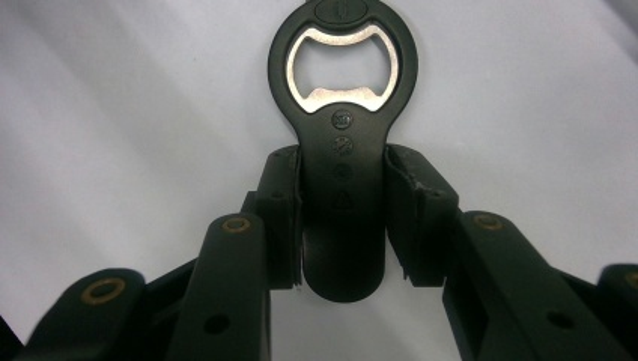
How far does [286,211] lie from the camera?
0.074m

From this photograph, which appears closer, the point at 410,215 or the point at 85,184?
the point at 410,215

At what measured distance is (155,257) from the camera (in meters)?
0.124

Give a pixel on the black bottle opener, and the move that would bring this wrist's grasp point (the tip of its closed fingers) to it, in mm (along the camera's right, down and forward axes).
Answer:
[343,151], offset (-2, -15, -22)

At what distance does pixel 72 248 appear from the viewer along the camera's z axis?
12.9 cm

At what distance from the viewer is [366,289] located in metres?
0.096

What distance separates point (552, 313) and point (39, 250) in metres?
0.169

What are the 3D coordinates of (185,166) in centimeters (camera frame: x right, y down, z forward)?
(-4.9, -0.5, 12.0)

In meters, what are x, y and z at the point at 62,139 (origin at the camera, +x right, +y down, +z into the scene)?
(-0.099, -0.016, 0.126)

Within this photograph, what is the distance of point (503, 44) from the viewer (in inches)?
4.03

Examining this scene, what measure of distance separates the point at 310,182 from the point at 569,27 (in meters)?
0.093

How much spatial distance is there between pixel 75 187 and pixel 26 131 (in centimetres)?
3.0

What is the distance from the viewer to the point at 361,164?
0.296 ft

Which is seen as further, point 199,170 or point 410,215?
point 199,170

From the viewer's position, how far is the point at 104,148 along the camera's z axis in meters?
0.124

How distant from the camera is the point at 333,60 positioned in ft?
0.326

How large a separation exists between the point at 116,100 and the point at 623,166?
0.568 feet
